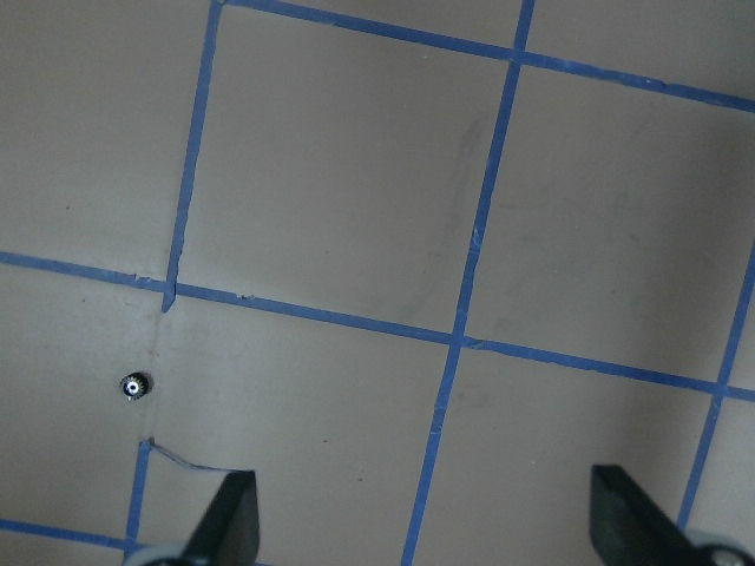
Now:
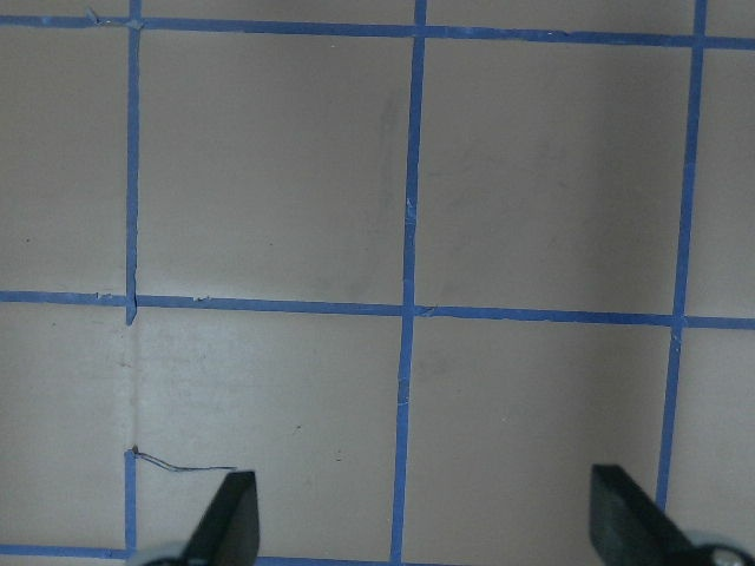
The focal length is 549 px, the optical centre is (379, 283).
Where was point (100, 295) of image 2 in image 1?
[138, 277]
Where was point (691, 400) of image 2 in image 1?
[718, 468]
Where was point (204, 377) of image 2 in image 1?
[235, 378]
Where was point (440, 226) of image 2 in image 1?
[503, 260]
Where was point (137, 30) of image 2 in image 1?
[220, 3]
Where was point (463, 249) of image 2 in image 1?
[522, 287]
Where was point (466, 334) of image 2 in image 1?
[510, 372]
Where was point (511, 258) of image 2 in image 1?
[569, 303]
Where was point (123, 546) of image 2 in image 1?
[123, 536]
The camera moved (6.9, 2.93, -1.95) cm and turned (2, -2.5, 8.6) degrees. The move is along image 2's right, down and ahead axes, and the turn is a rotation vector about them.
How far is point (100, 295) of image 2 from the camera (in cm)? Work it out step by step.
In image 1: (138, 277)
Lens distortion: small
Corrected for the turn = (138, 277) rotated by (-2, 2.5, -8.6) degrees = (169, 330)
Shift in x = 169 - 100 = 69 px
Pixels from centre = 169 - 379 = -210 px
Depth = (focal length × move right - pixels from centre × move ahead) / shift = (549 × 6.9 - (-210) × (-1.95)) / 69 = (3788.1 - 409.5) / 69 = 3378.6 / 69 = 49.0 cm
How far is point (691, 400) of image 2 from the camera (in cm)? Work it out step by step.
In image 1: (718, 468)
Lens distortion: small
Corrected for the turn = (718, 468) rotated by (-2, 2.5, -8.6) degrees = (783, 438)
Shift in x = 783 - 691 = 92 px
Pixels from centre = 783 - 379 = 404 px
Depth = (focal length × move right - pixels from centre × move ahead) / shift = (549 × 6.9 - 404 × (-1.95)) / 92 = (3788.1 - (-787.8)) / 92 = 4575.9 / 92 = 49.7 cm
